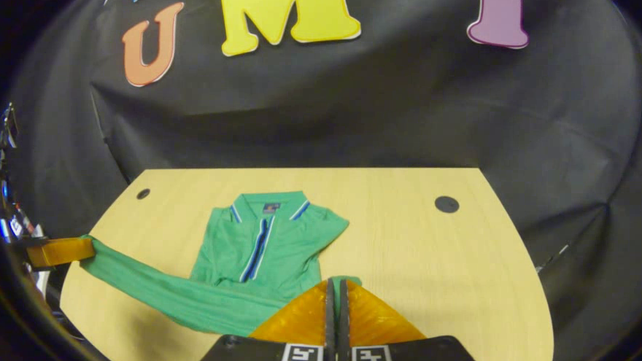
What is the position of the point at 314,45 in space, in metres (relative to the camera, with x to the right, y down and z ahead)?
(-0.019, -0.321, 0.416)

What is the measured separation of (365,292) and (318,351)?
64 mm

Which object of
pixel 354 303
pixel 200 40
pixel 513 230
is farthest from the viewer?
pixel 200 40

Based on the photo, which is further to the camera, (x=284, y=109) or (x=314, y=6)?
(x=284, y=109)

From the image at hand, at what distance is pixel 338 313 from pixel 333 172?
1.616 feet

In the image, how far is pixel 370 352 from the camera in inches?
2.35

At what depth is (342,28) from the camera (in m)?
0.376

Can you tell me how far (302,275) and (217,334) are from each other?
0.589ft

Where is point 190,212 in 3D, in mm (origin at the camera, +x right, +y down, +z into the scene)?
(-316, 86, 498)

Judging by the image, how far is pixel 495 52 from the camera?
309mm

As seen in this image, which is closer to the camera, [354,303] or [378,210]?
[354,303]

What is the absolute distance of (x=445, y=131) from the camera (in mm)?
486

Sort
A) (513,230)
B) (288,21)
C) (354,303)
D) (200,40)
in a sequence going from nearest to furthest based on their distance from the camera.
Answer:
(354,303) < (513,230) < (288,21) < (200,40)

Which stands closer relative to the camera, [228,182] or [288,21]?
[288,21]

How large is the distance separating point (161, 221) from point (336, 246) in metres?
0.434

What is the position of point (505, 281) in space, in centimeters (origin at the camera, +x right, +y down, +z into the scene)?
(30.9, 19.7, 26.6)

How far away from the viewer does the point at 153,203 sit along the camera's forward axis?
0.538 metres

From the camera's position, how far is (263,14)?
38.0cm

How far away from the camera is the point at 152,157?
2.572ft

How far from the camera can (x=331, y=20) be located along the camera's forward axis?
366 mm

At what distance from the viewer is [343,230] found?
0.421m

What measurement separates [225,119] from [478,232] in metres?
0.687

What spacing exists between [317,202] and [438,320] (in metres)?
0.351
